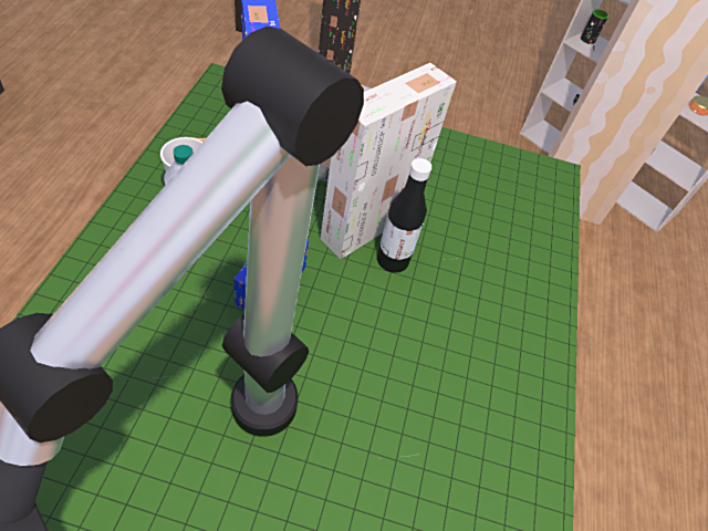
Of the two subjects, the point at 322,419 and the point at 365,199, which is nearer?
the point at 322,419

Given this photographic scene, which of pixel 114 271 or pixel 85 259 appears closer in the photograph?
pixel 114 271

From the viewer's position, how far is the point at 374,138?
0.820 metres

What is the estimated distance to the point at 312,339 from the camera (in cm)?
91.3

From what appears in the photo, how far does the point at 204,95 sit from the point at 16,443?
0.939 m

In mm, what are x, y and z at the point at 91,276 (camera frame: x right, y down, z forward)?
(-203, 8, 439)

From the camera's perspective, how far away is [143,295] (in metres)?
0.435

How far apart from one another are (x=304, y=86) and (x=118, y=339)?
0.807 ft

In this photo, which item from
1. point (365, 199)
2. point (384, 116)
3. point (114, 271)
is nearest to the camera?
point (114, 271)

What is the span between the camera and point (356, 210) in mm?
934

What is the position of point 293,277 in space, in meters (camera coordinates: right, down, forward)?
(-0.059, 0.011, 0.560)

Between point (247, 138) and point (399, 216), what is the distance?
0.522 meters

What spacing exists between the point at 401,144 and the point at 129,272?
21.83 inches

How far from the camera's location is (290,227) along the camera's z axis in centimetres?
49.7

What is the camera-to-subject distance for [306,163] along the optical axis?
42.2cm

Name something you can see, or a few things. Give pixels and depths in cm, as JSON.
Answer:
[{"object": "bottle", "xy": [405, 220], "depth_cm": 90.7}, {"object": "box", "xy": [383, 155], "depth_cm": 87.1}]

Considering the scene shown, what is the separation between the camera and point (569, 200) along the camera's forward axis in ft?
3.911

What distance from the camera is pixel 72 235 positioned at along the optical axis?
2081 mm
